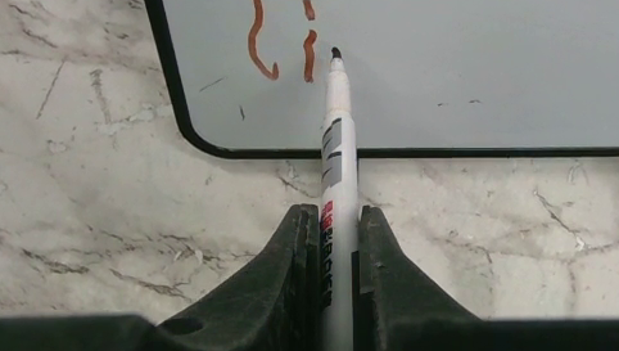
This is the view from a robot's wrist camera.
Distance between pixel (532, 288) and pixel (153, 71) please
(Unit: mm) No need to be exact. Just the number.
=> 209
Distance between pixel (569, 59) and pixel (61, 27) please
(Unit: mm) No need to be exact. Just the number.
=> 229
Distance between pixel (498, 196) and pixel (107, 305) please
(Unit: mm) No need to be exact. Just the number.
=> 189
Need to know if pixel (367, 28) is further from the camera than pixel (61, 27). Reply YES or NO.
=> NO
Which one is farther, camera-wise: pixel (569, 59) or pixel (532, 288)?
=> pixel (532, 288)
